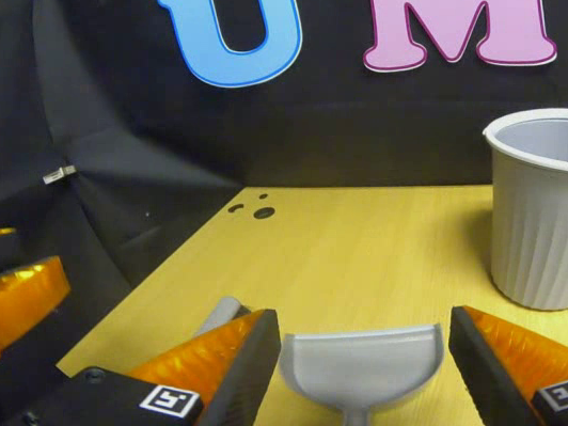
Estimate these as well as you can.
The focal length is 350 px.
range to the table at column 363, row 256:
568 mm
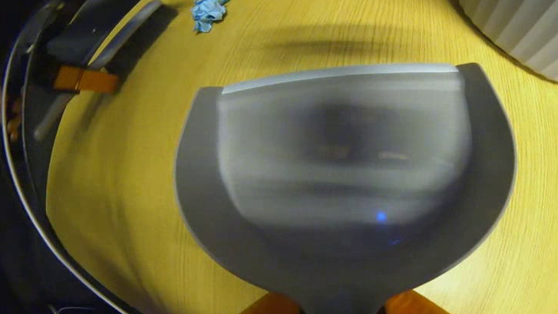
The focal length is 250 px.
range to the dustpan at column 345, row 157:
138 mm
